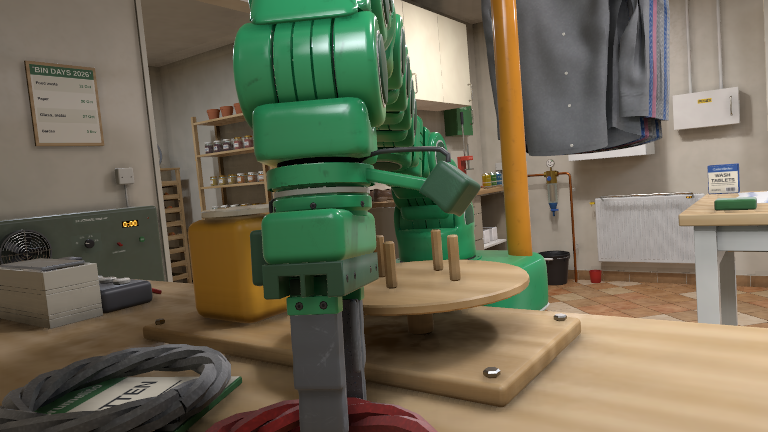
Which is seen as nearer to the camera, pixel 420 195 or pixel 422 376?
pixel 422 376

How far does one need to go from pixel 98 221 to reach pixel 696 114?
403.7 centimetres

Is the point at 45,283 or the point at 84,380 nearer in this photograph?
the point at 84,380

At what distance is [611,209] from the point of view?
452.2 cm

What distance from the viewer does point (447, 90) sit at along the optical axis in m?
4.08

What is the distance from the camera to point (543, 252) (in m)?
4.90

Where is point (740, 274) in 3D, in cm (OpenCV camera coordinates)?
(269.2, 44.2, 413.2)

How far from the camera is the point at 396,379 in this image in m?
0.42

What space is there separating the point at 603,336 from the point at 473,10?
15.306 ft

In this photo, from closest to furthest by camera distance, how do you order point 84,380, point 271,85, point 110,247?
point 271,85
point 84,380
point 110,247

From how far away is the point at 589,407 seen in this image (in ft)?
1.18

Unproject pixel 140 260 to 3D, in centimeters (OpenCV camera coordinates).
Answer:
(-100.9, 18.4, 226.8)

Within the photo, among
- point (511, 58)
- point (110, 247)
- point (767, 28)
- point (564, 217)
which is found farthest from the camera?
point (564, 217)

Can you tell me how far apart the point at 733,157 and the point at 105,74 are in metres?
4.18

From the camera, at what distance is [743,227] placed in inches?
53.36

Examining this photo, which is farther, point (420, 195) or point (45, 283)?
point (420, 195)

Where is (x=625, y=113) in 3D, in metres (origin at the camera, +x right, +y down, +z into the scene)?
(0.692, -0.294, 1.567)

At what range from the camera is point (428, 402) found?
15.28 inches

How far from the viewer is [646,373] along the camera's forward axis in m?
0.41

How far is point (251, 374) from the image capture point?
1.566ft

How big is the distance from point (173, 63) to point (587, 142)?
5089mm

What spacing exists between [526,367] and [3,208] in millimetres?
2209

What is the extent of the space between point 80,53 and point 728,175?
2.52 m
